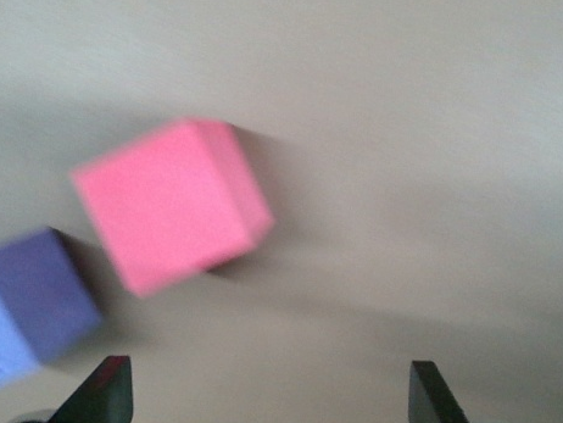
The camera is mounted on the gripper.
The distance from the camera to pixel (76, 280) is 27.9 centimeters.
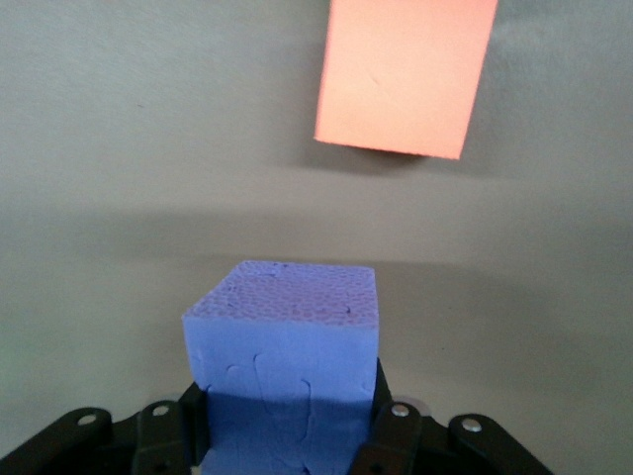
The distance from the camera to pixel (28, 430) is 29.5 centimeters.
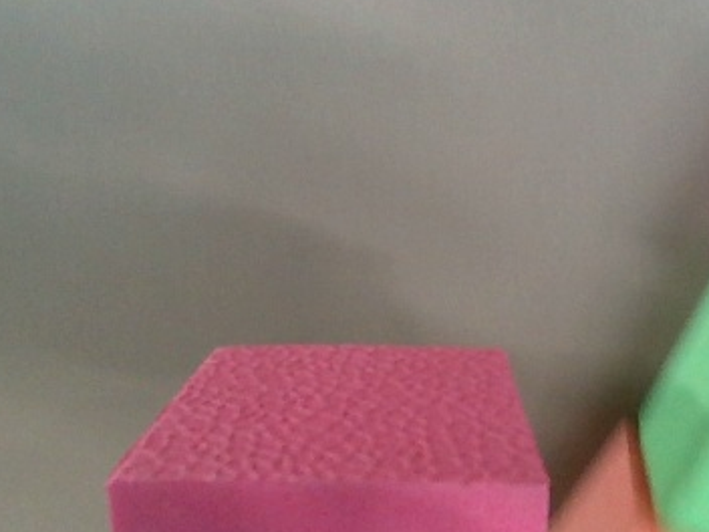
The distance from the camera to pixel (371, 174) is 24.8 centimeters.
